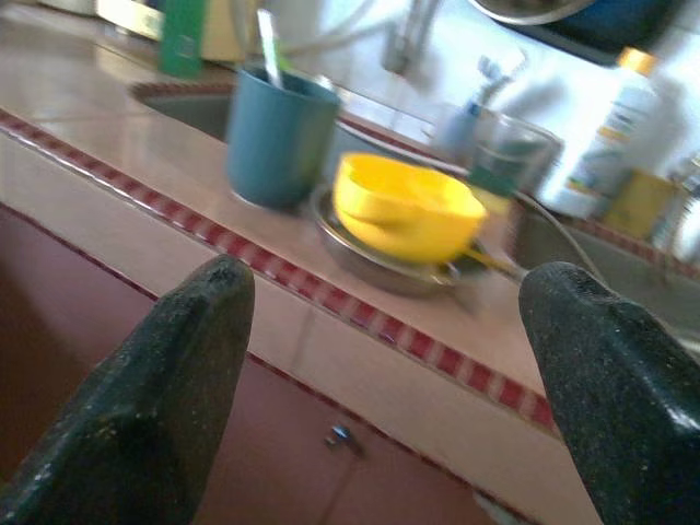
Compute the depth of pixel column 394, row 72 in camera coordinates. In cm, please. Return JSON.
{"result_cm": 72.3}
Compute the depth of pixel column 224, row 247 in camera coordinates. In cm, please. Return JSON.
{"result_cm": 29.1}
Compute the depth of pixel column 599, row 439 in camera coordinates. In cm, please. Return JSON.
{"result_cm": 7.1}
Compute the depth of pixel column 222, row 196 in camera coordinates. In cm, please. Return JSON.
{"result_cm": 34.7}
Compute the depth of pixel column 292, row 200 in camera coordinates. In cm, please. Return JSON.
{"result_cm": 34.3}
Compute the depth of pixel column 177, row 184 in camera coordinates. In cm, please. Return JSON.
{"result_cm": 34.3}
